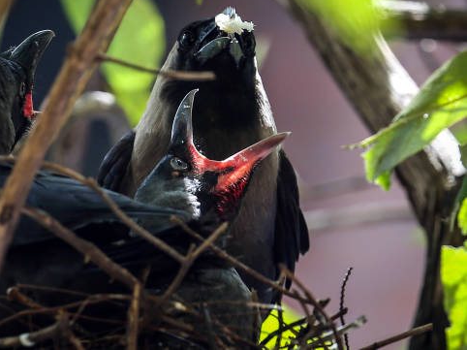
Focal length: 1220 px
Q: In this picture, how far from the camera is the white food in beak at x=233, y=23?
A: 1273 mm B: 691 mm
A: B
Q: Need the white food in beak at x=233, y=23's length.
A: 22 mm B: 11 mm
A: A
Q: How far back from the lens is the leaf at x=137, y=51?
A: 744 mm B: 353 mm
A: A
